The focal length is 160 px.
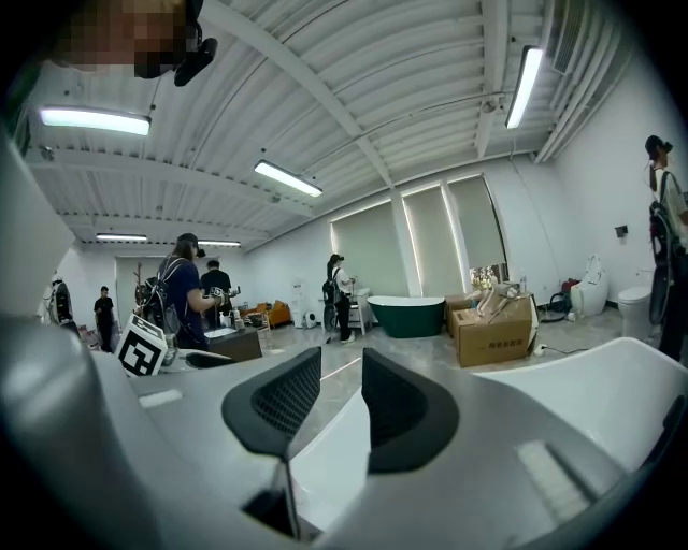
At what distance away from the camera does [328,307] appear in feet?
9.669

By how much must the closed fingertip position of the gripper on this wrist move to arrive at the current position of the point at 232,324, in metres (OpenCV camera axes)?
(-1.285, 0.644, 1.584)

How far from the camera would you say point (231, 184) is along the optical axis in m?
2.362

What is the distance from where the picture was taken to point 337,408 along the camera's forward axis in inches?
46.71

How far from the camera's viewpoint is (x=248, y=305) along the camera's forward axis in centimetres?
550.8

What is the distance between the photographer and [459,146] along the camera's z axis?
212.5 centimetres

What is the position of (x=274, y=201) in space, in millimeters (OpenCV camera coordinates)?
(-1305, -1315, 2988)

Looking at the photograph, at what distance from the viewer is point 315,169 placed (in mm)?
2602

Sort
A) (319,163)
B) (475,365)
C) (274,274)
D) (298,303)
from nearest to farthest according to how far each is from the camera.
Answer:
(475,365) → (319,163) → (298,303) → (274,274)

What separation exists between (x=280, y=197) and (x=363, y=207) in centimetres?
182.6

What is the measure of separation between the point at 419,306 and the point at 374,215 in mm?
2166

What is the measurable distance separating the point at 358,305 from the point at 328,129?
9.610 ft

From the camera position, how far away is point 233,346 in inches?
49.86

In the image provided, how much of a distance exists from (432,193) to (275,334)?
465.1 centimetres

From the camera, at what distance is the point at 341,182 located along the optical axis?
3108mm

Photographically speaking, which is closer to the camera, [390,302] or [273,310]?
[390,302]

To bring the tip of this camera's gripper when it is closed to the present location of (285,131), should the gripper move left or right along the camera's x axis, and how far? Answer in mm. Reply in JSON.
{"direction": "left", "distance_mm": 711}

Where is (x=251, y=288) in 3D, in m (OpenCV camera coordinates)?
(-3.169, 0.756, 5.340)

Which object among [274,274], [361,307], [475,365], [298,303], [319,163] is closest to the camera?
[475,365]

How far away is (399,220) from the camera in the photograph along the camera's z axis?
3.135 m

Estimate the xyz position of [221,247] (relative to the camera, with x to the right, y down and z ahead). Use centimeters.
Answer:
(-379.8, -63.1, 454.5)

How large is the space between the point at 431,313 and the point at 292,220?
397.2 cm

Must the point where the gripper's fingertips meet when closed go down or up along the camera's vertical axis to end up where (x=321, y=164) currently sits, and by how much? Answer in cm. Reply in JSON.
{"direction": "up", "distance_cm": 181.4}

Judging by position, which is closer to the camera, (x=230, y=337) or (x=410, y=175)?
(x=230, y=337)

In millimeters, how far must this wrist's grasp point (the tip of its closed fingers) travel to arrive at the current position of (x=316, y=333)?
3650

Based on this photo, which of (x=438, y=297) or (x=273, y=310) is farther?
(x=273, y=310)

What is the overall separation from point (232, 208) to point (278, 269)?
2161 millimetres
